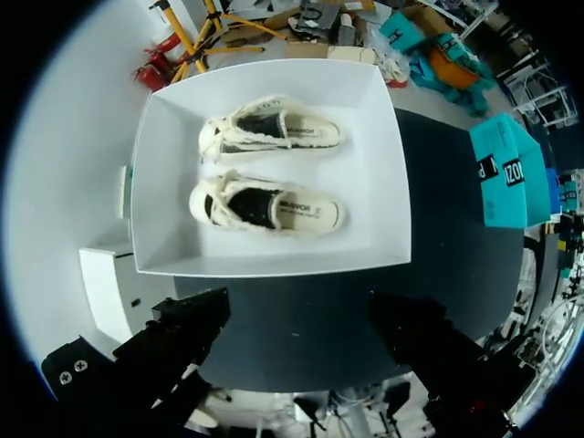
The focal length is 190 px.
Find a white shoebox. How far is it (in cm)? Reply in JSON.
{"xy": [363, 175], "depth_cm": 34.4}
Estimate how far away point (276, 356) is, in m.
0.350
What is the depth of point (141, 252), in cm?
21.7
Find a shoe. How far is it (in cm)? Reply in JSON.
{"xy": [234, 201], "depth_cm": 28.3}
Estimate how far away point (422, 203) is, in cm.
35.0
